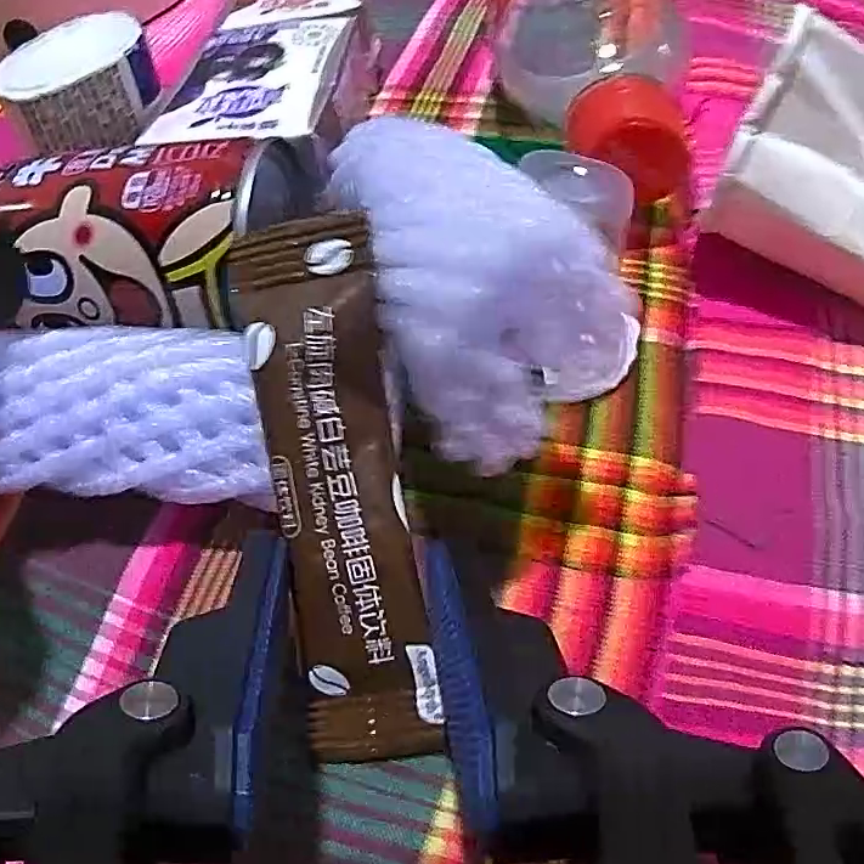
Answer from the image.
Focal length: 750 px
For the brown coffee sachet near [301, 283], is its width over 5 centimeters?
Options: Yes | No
No
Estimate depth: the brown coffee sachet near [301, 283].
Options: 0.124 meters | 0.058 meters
0.124 meters
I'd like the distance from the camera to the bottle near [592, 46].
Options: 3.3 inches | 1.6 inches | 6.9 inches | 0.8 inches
6.9 inches
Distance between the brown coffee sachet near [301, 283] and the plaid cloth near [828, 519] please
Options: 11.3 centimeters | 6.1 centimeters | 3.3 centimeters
11.3 centimeters
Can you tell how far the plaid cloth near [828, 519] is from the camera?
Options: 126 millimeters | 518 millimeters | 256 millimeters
126 millimeters
